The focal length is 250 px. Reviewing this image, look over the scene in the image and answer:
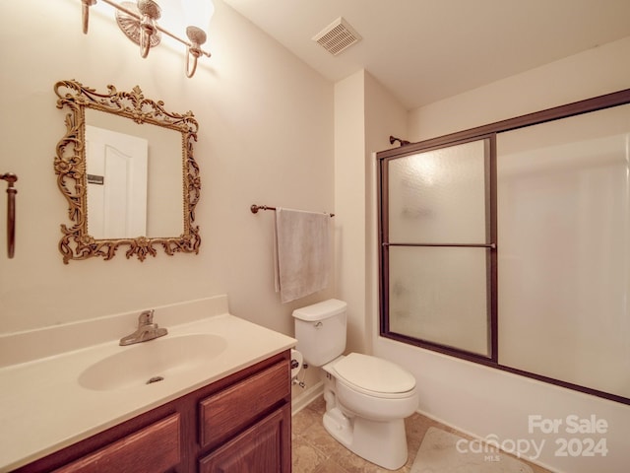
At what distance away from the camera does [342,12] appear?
1416 millimetres

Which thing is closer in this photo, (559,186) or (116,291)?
(116,291)

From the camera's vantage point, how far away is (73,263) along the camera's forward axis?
2.96 ft

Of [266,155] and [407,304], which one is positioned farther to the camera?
[407,304]

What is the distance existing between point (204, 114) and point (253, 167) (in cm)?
35

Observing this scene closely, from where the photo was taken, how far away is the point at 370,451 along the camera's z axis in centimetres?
136

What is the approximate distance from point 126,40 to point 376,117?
161 centimetres

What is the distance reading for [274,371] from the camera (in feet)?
2.95

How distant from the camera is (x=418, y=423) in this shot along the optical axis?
1665 mm

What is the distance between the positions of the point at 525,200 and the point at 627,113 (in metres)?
0.74

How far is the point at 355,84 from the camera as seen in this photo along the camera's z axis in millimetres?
1929

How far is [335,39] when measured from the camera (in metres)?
1.60

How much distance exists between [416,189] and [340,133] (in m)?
0.75

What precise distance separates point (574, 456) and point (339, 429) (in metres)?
1.21

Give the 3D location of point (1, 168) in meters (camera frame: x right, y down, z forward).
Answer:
(-0.97, -0.21, 0.78)

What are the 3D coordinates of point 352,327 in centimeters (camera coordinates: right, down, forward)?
(29, 70, 194)

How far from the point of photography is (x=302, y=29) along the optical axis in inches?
60.2

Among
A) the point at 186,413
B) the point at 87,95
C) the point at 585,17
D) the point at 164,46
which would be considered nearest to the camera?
the point at 186,413

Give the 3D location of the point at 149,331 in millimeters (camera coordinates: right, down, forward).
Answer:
(-651, 373, 996)

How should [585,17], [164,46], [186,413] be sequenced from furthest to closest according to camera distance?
[585,17] → [164,46] → [186,413]

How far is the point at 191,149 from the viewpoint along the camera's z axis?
3.94 feet

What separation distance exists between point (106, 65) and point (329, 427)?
212cm

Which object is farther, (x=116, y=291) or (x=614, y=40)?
(x=614, y=40)
